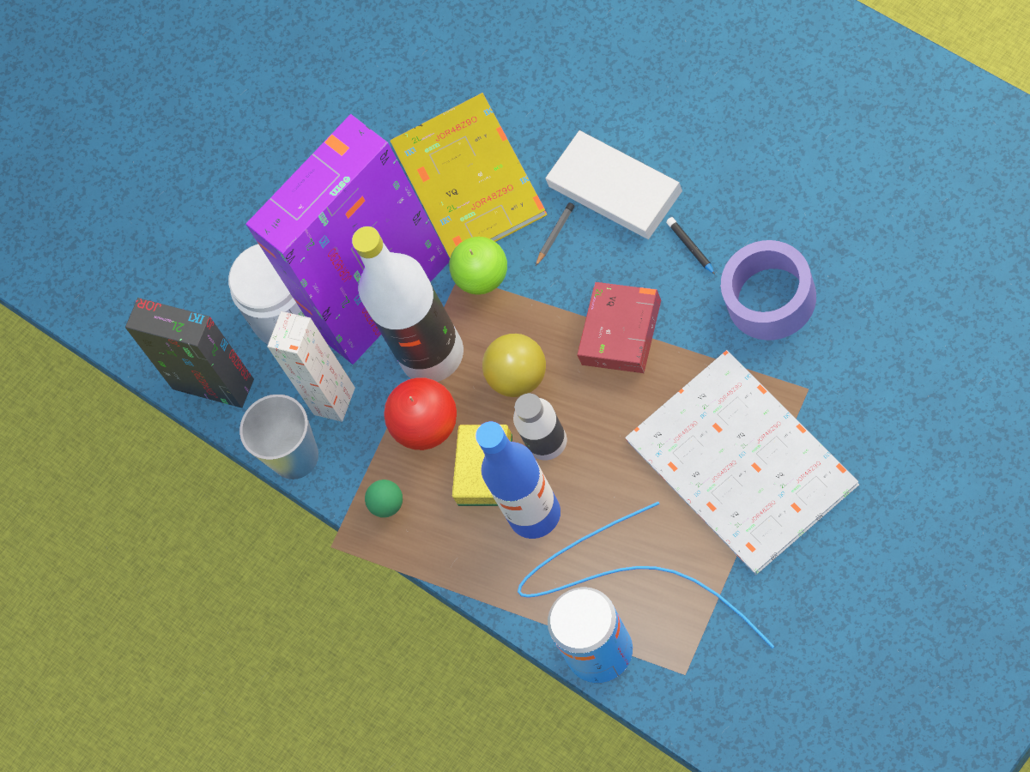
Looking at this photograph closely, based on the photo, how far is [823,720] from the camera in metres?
3.517

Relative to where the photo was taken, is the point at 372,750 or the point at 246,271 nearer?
the point at 246,271

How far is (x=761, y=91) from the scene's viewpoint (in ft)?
12.582

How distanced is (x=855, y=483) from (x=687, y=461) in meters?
0.189

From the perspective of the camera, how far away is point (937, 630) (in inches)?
138.97

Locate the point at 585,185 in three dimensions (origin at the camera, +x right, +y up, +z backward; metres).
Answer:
(0.082, 0.231, -3.807)

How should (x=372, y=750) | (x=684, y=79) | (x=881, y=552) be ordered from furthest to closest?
(x=372, y=750)
(x=684, y=79)
(x=881, y=552)

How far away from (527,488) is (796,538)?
0.995 feet

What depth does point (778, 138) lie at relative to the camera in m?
3.806

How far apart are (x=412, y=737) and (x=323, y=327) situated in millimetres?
757

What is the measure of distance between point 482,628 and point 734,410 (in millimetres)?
370

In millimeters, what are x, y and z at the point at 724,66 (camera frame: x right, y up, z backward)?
(244, 374, -3859)

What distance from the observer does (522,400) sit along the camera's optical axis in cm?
362.7

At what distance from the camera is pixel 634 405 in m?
3.709

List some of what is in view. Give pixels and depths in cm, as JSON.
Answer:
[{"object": "box", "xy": [614, 184], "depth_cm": 380.0}]

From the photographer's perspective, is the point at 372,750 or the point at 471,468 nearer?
the point at 471,468

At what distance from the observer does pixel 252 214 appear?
154.08 inches

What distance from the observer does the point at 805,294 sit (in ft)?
12.029
